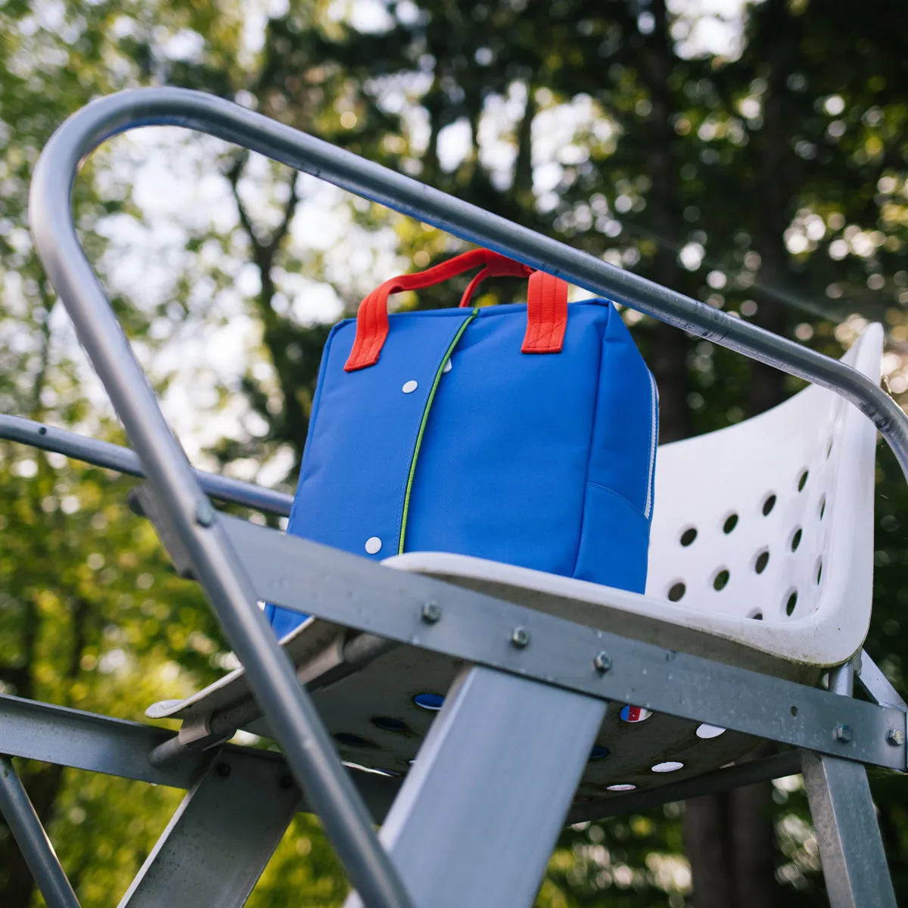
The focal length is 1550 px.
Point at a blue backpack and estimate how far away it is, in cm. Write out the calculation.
Position in the image: (482, 432)
Edges: (310, 430), (657, 435)
Span in the image = sqrt((657 - 310)^2 + (435 - 430)^2) = 347 px
True span ≈ 25.8 cm
Depth = focal length * true span / span in the image = 1550 * 25.8 / 347 = 115.2 cm
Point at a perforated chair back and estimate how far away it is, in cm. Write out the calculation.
Position in the image: (775, 513)
Edges: (712, 611), (881, 331)
Span in the image = sqrt((881 - 712)^2 + (611 - 331)^2) = 327 px
True span ≈ 29.6 cm
Depth = focal length * true span / span in the image = 1550 * 29.6 / 327 = 140.3 cm
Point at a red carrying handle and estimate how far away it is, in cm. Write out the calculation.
Position in the image: (493, 267)
Edges: (357, 316), (566, 294)
Span in the image = sqrt((566 - 357)^2 + (316 - 294)^2) = 210 px
True span ≈ 17.4 cm
Depth = focal length * true span / span in the image = 1550 * 17.4 / 210 = 128.4 cm
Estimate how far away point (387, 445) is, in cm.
118.7
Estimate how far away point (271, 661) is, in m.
0.845
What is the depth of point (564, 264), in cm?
105.5
